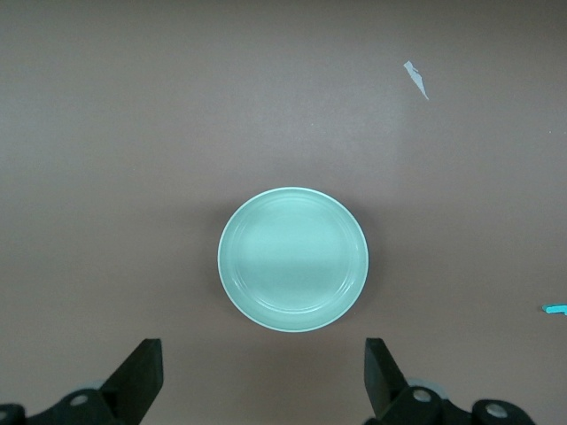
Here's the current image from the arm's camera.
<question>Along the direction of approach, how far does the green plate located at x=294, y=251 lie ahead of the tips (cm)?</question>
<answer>31.0cm</answer>
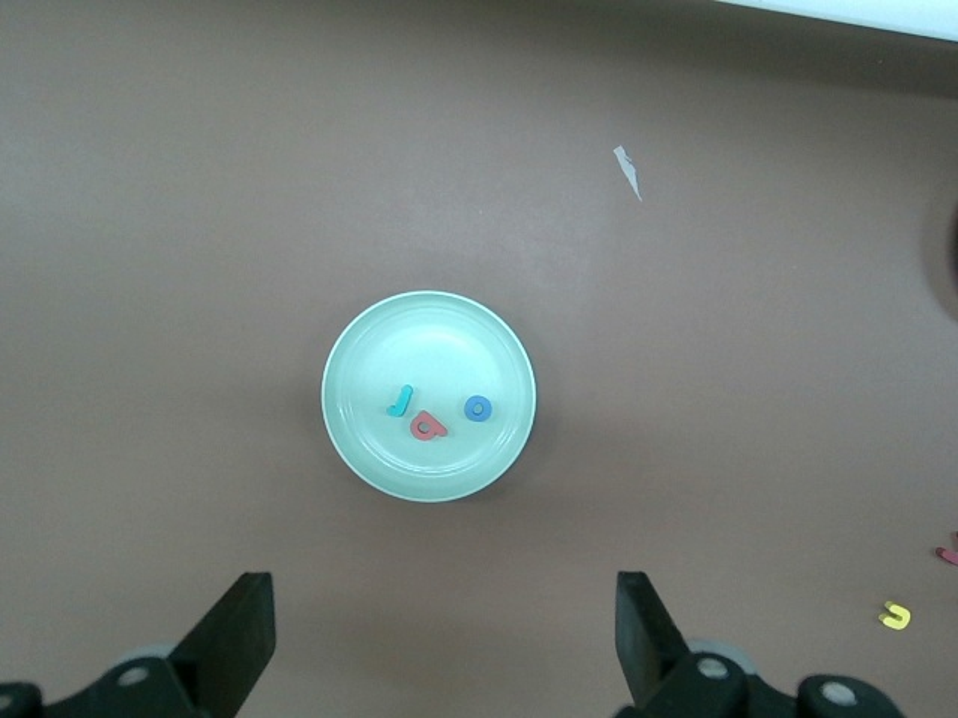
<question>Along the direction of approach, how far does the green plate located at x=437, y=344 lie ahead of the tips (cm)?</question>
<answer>39.8cm</answer>
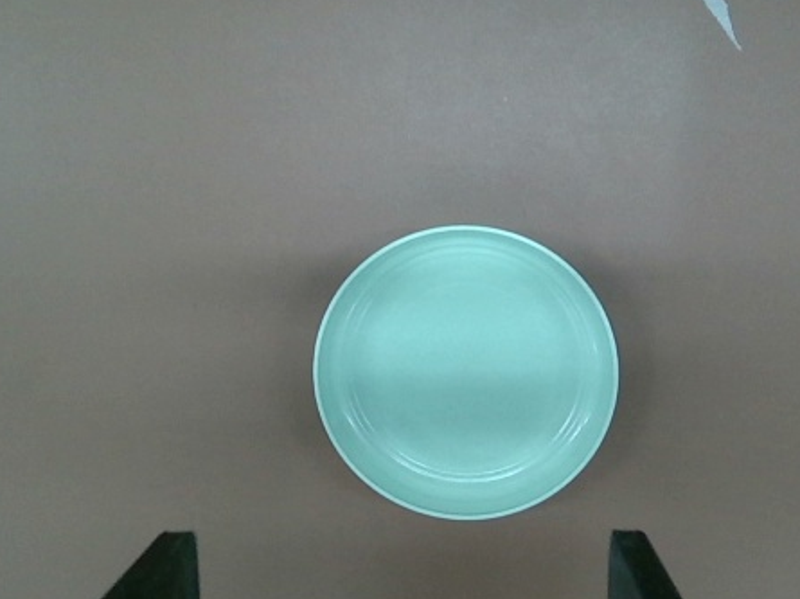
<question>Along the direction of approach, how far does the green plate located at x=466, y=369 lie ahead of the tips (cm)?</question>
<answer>31.2cm</answer>
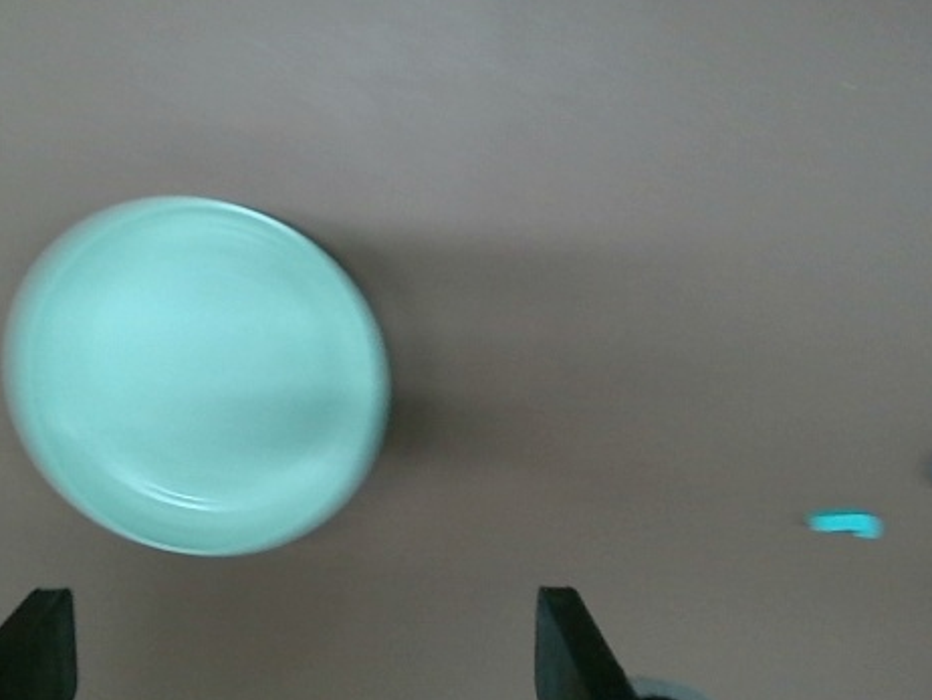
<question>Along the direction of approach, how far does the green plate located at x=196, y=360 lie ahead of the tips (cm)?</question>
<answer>27.7cm</answer>
